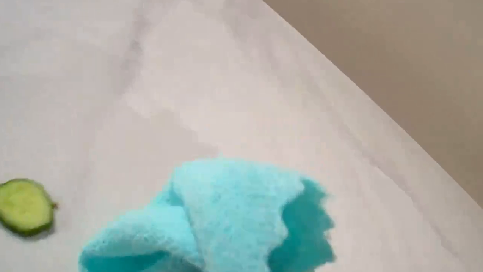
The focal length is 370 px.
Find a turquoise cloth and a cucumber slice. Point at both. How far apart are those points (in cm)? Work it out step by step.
Turquoise cloth: pixel (193, 241), depth ≈ 11.1 cm
Cucumber slice: pixel (22, 204), depth ≈ 16.6 cm
Difference in the image plane ≈ 9.0 cm
Depth difference = 16.6 - 11.1 = 5.5 cm
Distance = √(difference in the image plane² + depth difference²) = √(9.0² + 5.5²) = 10.5 cm
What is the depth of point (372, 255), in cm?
34.2
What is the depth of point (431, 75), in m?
0.901
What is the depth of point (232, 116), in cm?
35.7
